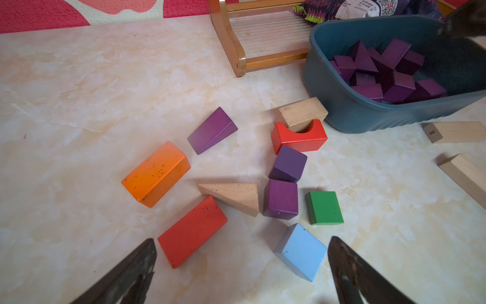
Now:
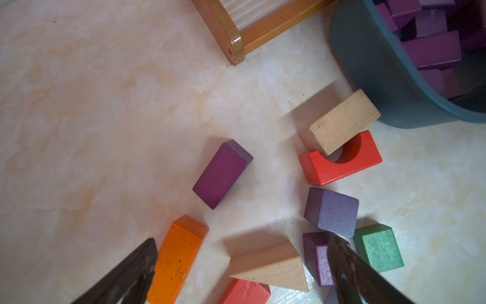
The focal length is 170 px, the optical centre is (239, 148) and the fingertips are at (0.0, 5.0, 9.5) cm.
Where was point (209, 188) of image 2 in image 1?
[200, 136]
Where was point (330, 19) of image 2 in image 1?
[303, 68]
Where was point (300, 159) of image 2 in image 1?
[272, 136]
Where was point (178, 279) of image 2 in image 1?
[157, 177]
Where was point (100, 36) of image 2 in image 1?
[159, 47]
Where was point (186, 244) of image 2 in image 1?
[172, 155]
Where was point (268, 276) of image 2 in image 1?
[229, 190]
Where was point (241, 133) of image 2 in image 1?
[233, 113]
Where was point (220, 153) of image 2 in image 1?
[215, 113]
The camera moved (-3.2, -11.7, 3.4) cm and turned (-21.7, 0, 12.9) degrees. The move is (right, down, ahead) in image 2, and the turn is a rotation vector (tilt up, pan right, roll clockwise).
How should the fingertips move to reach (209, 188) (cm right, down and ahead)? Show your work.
In image 1: (200, 136)
Lens distortion: small
Without the rotation = (200, 136) rotated by (21.7, 0, -12.9) degrees = (187, 77)
Parallax in y = 77 - 188 = -111 px
Pixels from centre = 77 - 148 = -71 px
Depth = (focal length * move down - pixels from centre * move ahead) / parallax = (170 * (-11.7) - (-71) * 3.4) / (-111) = (-1989 - (-241.4)) / (-111) = -1747.6 / (-111) = 15.7 cm
Right of the camera: about -2.8 cm
Down from the camera: about 3.5 cm
Offset = (right, down, depth) - fingertips = (-2.8, 3.5, 15.7) - (0.0, 5.0, 9.5) = (-2.8, -1.5, 6.2) cm
Would closing now pinch that exact spot? no
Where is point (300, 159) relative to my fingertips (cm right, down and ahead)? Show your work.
In image 1: (272, 136)
Lens distortion: small
Without the rotation = (272, 136) rotated by (21.7, 0, -12.9) degrees = (264, 58)
Parallax in y = 58 - 159 = -101 px
Pixels from centre = 58 - 148 = -90 px
Depth = (focal length * move down - pixels from centre * move ahead) / parallax = (170 * (-11.7) - (-90) * 3.4) / (-101) = (-1989 - (-306)) / (-101) = -1683 / (-101) = 16.7 cm
Right of the camera = (x - centre x) * depth / focal length = (300 - 239) * 16.7 / 170 = 6.0 cm
Down from the camera = (y - centre y) * depth / focal length = (159 - 148) * 16.7 / 170 = 1.1 cm
Offset = (right, down, depth) - fingertips = (6.0, 1.1, 16.7) - (0.0, 5.0, 9.5) = (6.0, -3.9, 7.2) cm
Would closing now pinch that exact spot? no
